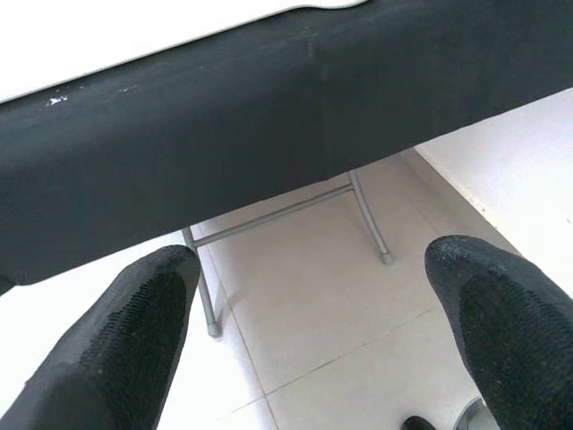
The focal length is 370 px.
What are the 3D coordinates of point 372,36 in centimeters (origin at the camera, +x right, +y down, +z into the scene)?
(5.9, -12.9, 26.0)

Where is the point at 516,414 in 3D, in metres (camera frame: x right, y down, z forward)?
(0.041, 0.036, 0.066)

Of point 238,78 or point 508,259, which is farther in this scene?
point 238,78

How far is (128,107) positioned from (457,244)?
222 mm

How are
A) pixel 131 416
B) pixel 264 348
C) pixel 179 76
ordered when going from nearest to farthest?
pixel 131 416 → pixel 179 76 → pixel 264 348

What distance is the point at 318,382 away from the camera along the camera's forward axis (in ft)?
2.70

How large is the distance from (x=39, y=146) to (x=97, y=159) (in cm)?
3.4

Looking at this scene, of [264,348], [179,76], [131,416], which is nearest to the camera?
[131,416]

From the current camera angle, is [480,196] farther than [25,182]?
Yes

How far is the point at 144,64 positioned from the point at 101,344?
0.735 feet

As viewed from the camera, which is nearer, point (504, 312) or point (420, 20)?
point (504, 312)

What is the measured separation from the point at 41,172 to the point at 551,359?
28.9 centimetres

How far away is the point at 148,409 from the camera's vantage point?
2.61 inches

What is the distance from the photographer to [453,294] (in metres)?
0.09

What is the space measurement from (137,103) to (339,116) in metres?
0.15

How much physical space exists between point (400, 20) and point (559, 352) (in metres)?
0.26

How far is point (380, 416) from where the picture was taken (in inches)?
30.58

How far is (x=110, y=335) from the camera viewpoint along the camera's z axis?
64 mm

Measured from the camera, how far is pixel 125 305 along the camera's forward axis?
0.232ft

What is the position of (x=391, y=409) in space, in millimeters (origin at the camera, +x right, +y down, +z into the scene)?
(218, 416, 780)

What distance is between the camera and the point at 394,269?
94.4cm

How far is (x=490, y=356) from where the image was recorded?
73 mm

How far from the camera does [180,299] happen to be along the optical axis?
0.279ft
